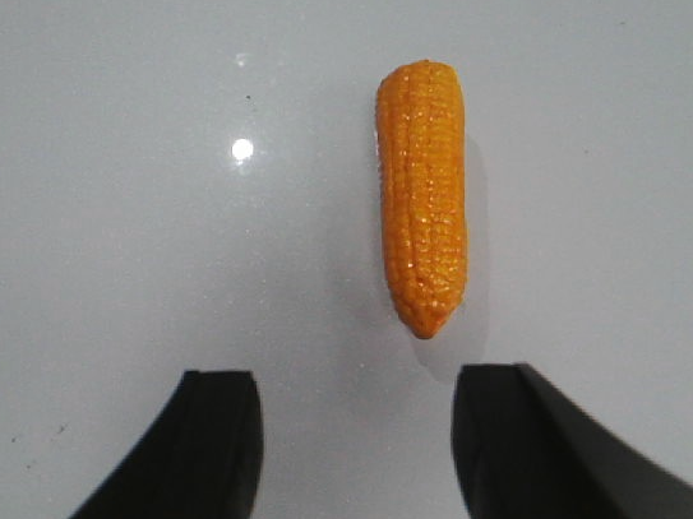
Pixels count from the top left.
The distance from the camera to the spot at pixel <373, 218> comes out to 32.3 cm.
By my estimate, the spot at pixel <415, 279> is 27.4 cm from the camera.
Of the spot at pixel <234, 501> and the spot at pixel <185, 283>, the shallower in depth is the spot at pixel <234, 501>.
Along the camera's viewing axis, the spot at pixel <419, 319> is 27.6 cm out.
The picture puts the spot at pixel <443, 213> at a depth of 27.8 cm.
In camera coordinates, the spot at pixel <246, 42> has a depth of 36.6 cm.
